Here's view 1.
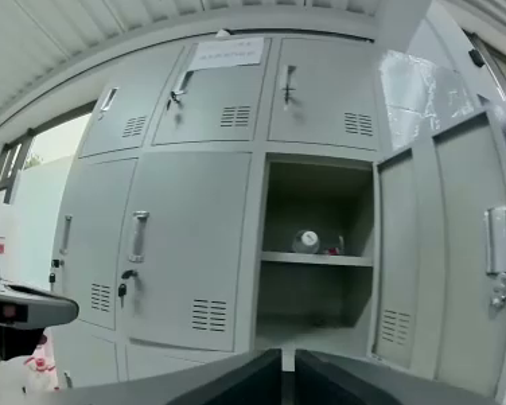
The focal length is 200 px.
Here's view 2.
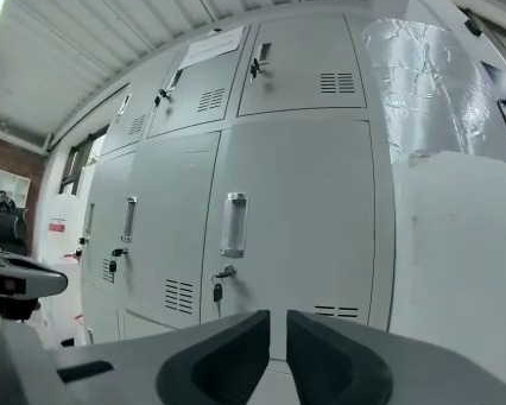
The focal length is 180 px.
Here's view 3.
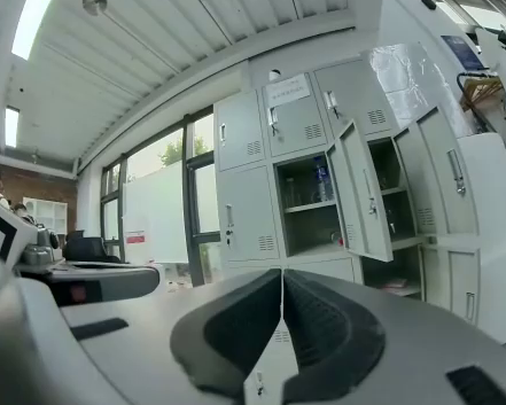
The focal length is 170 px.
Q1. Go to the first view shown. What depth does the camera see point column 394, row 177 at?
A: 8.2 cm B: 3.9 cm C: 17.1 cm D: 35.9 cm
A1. D

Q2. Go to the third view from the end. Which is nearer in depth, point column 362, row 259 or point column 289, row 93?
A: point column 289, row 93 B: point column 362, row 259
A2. B

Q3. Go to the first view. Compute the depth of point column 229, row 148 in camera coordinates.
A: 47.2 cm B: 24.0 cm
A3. A

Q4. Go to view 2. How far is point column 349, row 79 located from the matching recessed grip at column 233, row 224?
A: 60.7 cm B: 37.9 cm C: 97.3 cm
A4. B

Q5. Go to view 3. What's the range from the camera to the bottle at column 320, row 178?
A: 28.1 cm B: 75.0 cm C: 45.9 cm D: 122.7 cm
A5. B

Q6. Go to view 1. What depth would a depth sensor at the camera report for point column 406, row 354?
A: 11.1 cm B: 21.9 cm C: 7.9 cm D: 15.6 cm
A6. B

